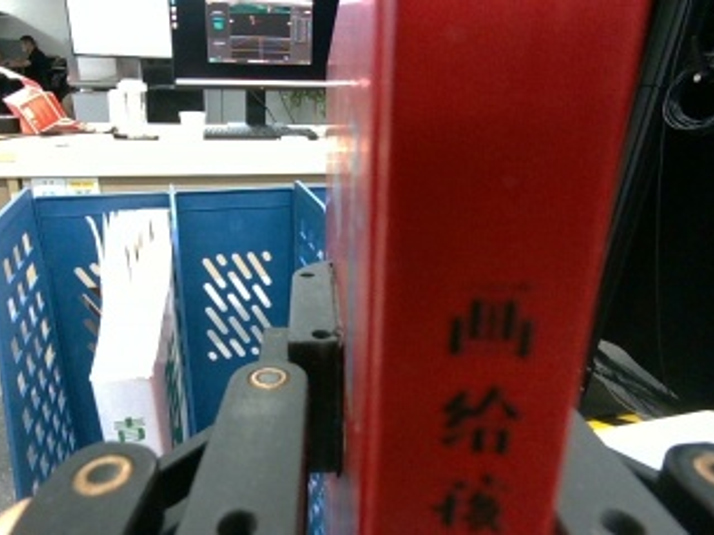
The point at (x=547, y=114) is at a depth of 0.038 m.
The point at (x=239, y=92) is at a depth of 1.745 m.
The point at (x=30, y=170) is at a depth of 1.205 m.
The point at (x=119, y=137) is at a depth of 1.449 m.
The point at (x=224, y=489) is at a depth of 0.052 m.
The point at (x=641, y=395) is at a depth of 1.525 m.
